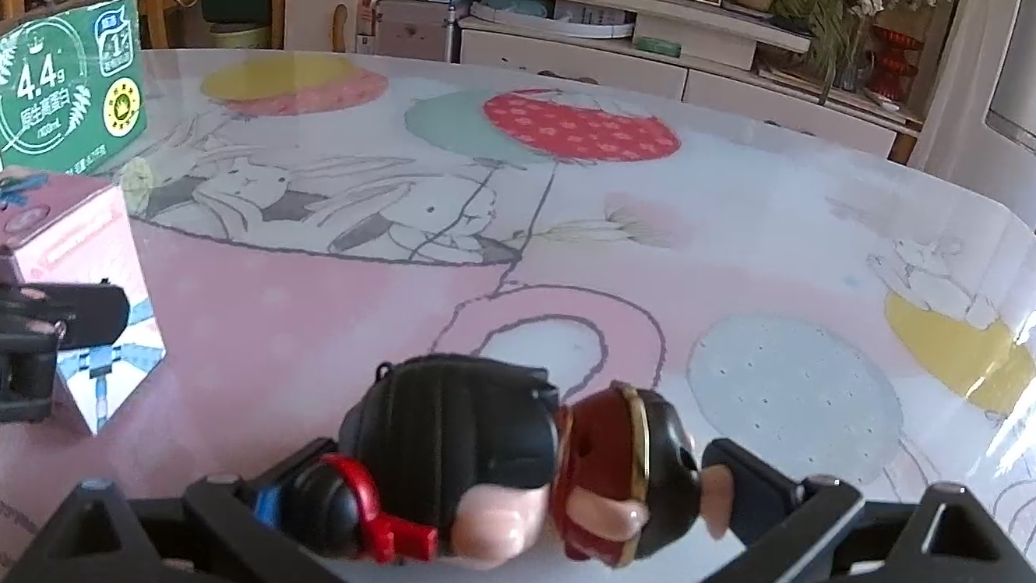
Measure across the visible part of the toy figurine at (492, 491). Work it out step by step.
Real size ≈ 3.9 cm
Edges: (489, 566), (499, 362)
Apparent size = √((499 − 489)² + (566 − 362)²) = 204 px
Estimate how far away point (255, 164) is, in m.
0.301
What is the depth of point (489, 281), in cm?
23.2
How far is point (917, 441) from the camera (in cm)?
18.0
